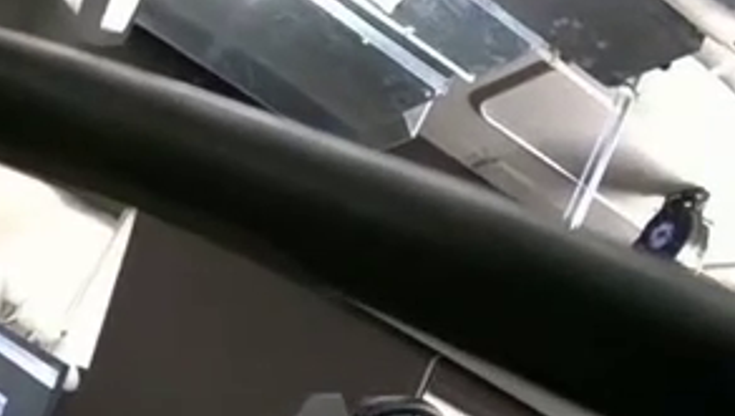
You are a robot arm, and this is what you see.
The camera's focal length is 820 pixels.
Depth comparison between the spot at (348, 94) and the spot at (544, 167): which is farther? -> spot at (544, 167)
Depth comparison between the spot at (333, 407) and the spot at (36, 311): which is farther? -> spot at (36, 311)
Depth comparison between the spot at (285, 387) and the spot at (544, 3): which is farther? -> spot at (285, 387)
Is the separation between the spot at (109, 407) and the camera under 7 meters? -> yes
distance the spot at (348, 94) and the spot at (285, 387)
In m, please. Just the number. -> 1.29
Please estimate how far the spot at (333, 407) lies from the spot at (109, 407). In m, please. Just the number. -> 3.41
